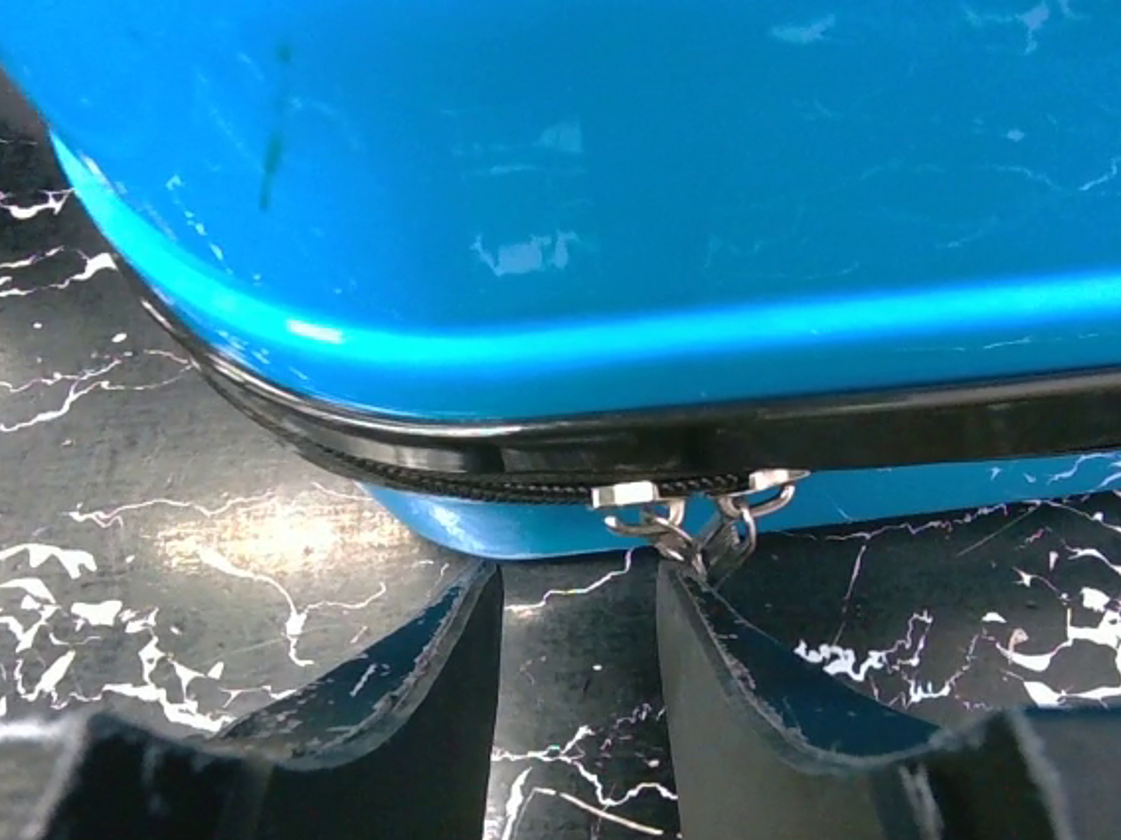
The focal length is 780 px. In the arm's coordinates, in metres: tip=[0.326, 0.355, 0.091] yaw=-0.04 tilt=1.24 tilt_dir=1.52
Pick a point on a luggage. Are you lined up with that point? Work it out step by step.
Luggage: at (732, 178)
Where the gripper would land if it went straight down: (573, 583)
Offset right in the image ≈ 0.016 m
Offset up in the image ≈ 0.018 m
Image right, in the arm's axes = (cos(yaw), sin(yaw)) = (cos(-0.04), sin(-0.04)) = (0.999, -0.040)
Image up, in the arm's axes = (-sin(yaw), cos(yaw)) = (0.040, 0.999)
Move = offset right · image right + offset up · image up = 0.016 · (0.999, -0.040) + 0.018 · (0.040, 0.999) = (0.017, 0.017) m
New position = tip + move = (0.326, 0.355) + (0.017, 0.017) = (0.343, 0.372) m
Distance to move = √(0.017² + 0.017²) = 0.024 m
Lined up (within 0.02 m)? 0.024 ≥ 0.02, so no
